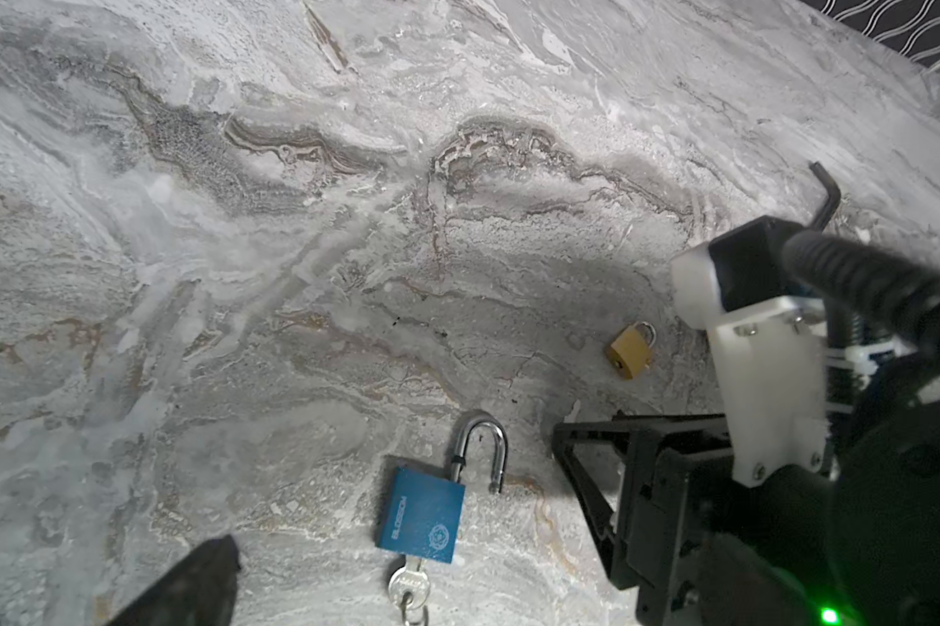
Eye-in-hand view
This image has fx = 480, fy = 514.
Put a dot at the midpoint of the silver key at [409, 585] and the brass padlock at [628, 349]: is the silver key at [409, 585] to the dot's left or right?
left
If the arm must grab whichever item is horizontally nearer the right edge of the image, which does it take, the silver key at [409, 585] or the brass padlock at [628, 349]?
the brass padlock
